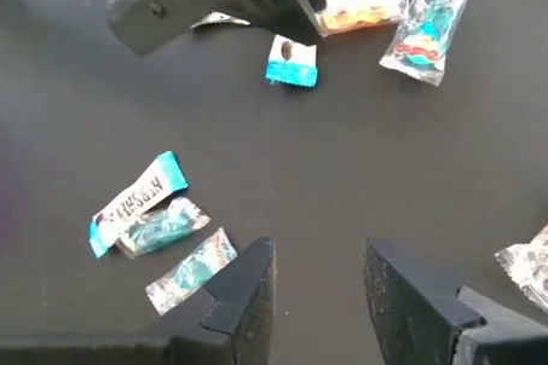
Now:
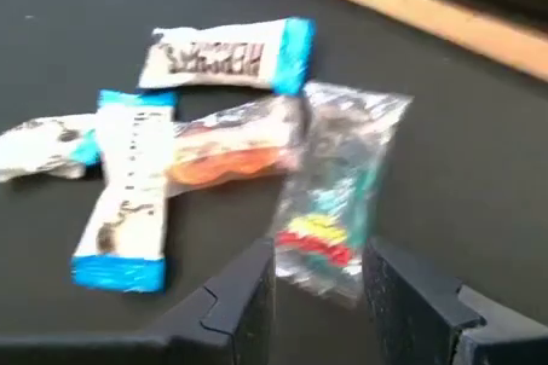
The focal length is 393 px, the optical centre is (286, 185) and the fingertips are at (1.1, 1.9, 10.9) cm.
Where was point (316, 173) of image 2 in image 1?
[420, 15]
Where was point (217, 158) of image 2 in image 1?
[352, 14]
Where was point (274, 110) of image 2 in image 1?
out of view
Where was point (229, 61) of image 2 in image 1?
out of view
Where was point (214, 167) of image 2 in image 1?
[351, 19]
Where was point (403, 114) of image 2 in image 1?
out of view
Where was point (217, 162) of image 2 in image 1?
[353, 16]
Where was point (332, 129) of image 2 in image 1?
out of view
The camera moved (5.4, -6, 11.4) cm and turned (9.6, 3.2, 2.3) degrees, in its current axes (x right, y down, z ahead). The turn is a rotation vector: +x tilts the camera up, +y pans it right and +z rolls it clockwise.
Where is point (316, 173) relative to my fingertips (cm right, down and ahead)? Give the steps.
In image 1: (420, 15)
Lens distortion: small
With the camera's turn undone = (420, 15) rotated by (-9.6, -3.2, -2.3) degrees = (384, 86)
Shift in y = 86 − 173 = -87 px
Pixels from centre = 86 − 185 = -99 px
Depth = (focal length × move down − pixels from centre × move ahead) ÷ shift = (393 × (-6) − (-99) × 11.4) ÷ (-87) = (-2358 − (-1128.6)) ÷ (-87) = -1229.4 ÷ (-87) = 14.1 cm
Right of the camera = (x − centre x) × depth ÷ focal length = (316 − 286) × 14.1 ÷ 393 = 1.1 cm
Down from the camera = (y − centre y) × depth ÷ focal length = (173 − 185) × 14.1 ÷ 393 = -0.4 cm
Offset = (right, down, depth) − fingertips = (1.1, -0.4, 14.1) − (1.1, 1.9, 10.9) = (0.0, -2.3, 3.2) cm
Is that point where the fingertips would close? no
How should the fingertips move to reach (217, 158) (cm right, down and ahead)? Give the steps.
In image 1: (352, 14)
Lens distortion: small
With the camera's turn undone = (352, 14) rotated by (-9.6, -3.2, -2.3) degrees = (321, 87)
Shift in x = 321 − 217 = 104 px
Pixels from centre = 321 − 286 = 35 px
Depth = (focal length × move right − pixels from centre × move ahead) ÷ shift = (393 × 5.4 − 35 × 11.4) ÷ 104 = (2122.2 − 399) ÷ 104 = 1723.2 ÷ 104 = 16.6 cm
Right of the camera = (x − centre x) × depth ÷ focal length = (217 − 286) × 16.6 ÷ 393 = -2.9 cm
Down from the camera = (y − centre y) × depth ÷ focal length = (158 − 185) × 16.6 ÷ 393 = -1.1 cm
Offset = (right, down, depth) − fingertips = (-2.9, -1.1, 16.6) − (1.1, 1.9, 10.9) = (-4.0, -3.0, 5.7) cm
Is that point where the fingertips would close? no
